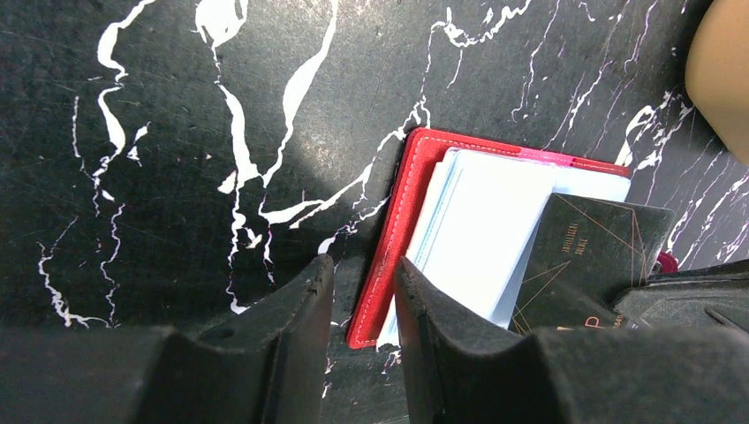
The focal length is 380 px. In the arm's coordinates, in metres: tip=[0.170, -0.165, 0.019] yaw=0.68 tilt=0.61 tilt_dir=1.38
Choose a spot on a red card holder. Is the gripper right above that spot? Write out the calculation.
Red card holder: pixel (430, 141)
Going straight down, the gripper lands at: (354, 252)
Offset right in the picture ≈ 0.030 m
Offset up in the picture ≈ 0.043 m
Picture right, in the arm's axes = (cos(yaw), sin(yaw)) = (cos(0.68), sin(0.68)) = (0.778, 0.629)
Picture up, in the arm's axes = (-sin(yaw), cos(yaw)) = (-0.629, 0.778)
Move = offset right × picture right + offset up × picture up = 0.030 × (0.778, 0.629) + 0.043 × (-0.629, 0.778) = (-0.004, 0.052) m
Goal = tip + move = (0.170, -0.165) + (-0.004, 0.052) = (0.166, -0.113) m
Distance to move = √((-0.004)² + 0.052²) = 0.052 m
Lined up (within 0.02 m)? 0.052 ≥ 0.02, so no
